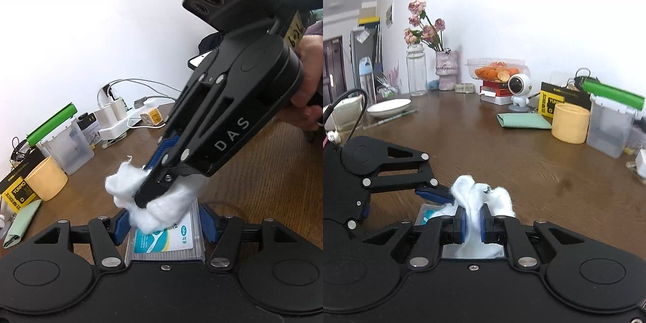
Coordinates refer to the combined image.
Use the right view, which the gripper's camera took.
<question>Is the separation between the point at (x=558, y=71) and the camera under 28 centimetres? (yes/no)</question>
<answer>No.</answer>
